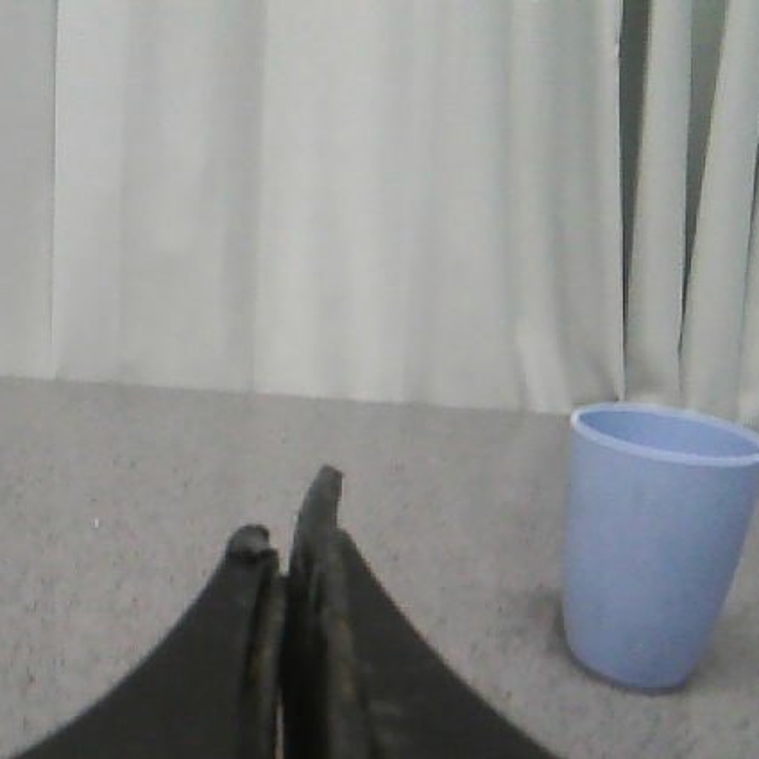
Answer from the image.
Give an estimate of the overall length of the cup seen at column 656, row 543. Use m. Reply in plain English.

The estimate for the length of the cup seen at column 656, row 543 is 0.125 m.

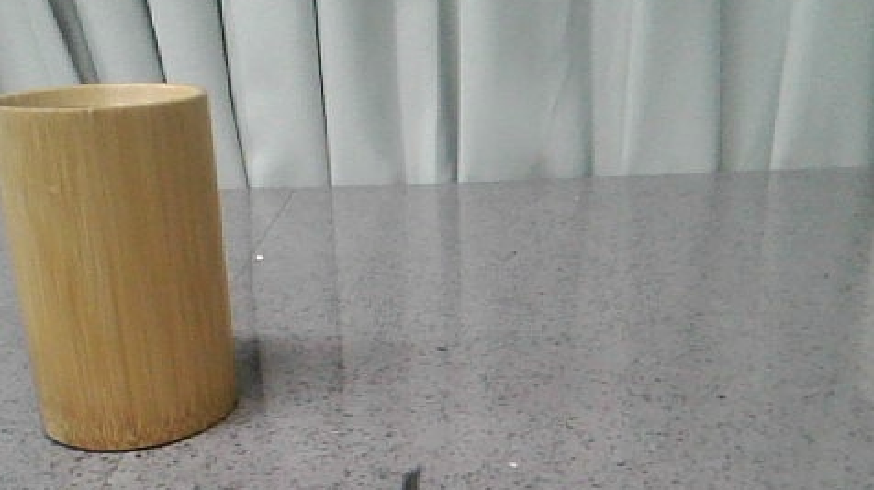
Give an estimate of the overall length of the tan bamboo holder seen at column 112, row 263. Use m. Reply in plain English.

The estimate for the length of the tan bamboo holder seen at column 112, row 263 is 0.152 m.

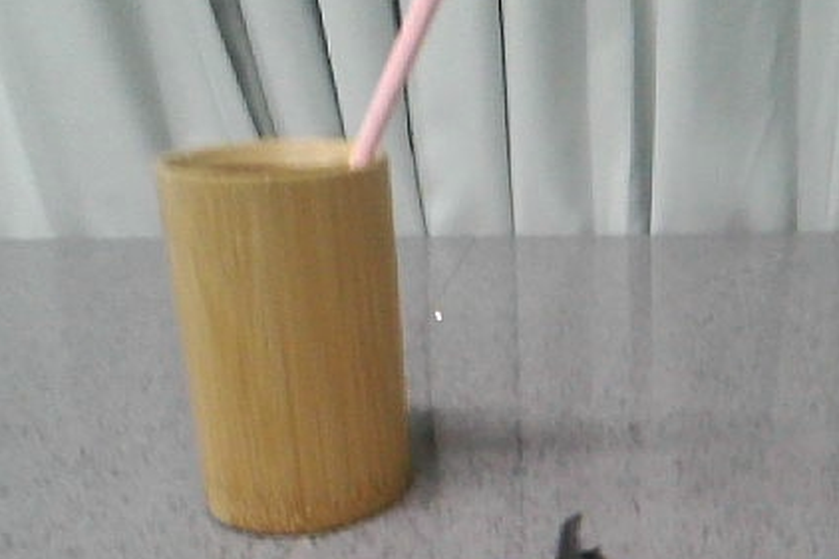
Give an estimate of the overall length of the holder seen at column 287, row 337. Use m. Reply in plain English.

The estimate for the length of the holder seen at column 287, row 337 is 0.152 m.

